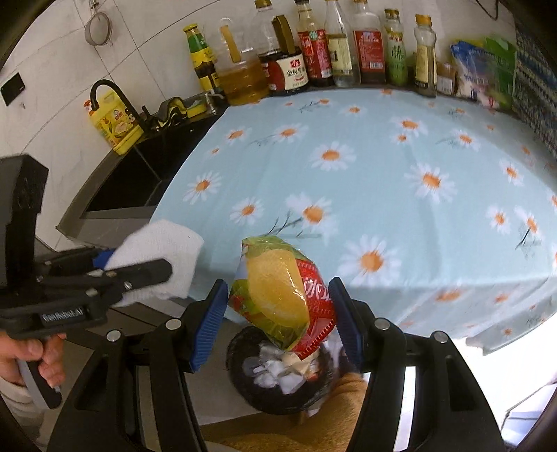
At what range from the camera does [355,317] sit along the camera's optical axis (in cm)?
8.1

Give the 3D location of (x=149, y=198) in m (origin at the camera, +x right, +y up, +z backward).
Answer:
(-0.462, 0.118, -0.679)

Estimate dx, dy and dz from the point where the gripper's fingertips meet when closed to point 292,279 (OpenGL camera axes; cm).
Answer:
(0.7, 1.2, 2.1)

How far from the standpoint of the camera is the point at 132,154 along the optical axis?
23.13 inches

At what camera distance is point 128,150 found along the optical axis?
58.4cm

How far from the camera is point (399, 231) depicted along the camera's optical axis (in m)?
0.177

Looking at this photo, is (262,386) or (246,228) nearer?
(246,228)

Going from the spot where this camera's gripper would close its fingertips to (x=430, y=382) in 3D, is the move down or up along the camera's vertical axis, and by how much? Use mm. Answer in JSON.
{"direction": "down", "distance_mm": 16}

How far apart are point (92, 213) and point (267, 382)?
2.096 feet

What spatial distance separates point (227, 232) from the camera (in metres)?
0.233

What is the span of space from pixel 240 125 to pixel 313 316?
1.279ft

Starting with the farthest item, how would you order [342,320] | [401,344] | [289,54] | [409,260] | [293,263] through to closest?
1. [289,54]
2. [409,260]
3. [293,263]
4. [342,320]
5. [401,344]

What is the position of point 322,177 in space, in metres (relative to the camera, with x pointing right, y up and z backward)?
(0.055, 0.063, -0.242)

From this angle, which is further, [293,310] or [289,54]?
[289,54]

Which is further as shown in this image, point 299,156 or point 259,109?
point 259,109

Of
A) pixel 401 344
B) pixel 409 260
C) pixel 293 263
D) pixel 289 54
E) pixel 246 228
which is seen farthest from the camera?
pixel 289 54

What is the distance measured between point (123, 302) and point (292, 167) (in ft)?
0.776

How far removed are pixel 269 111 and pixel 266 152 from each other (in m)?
0.159

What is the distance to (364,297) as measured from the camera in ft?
0.585

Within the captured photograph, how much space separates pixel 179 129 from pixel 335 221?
539 millimetres

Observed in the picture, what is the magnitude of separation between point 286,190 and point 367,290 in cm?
14.2

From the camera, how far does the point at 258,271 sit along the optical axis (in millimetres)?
111

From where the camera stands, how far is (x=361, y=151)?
0.829 ft

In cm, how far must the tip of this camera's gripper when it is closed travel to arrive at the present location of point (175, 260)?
7.9

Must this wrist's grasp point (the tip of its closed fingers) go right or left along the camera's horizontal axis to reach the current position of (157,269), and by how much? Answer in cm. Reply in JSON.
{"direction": "left", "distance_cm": 8.5}

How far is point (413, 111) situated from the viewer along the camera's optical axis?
286mm

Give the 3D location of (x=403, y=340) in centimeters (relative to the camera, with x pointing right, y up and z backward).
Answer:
(4.8, -4.1, -6.2)
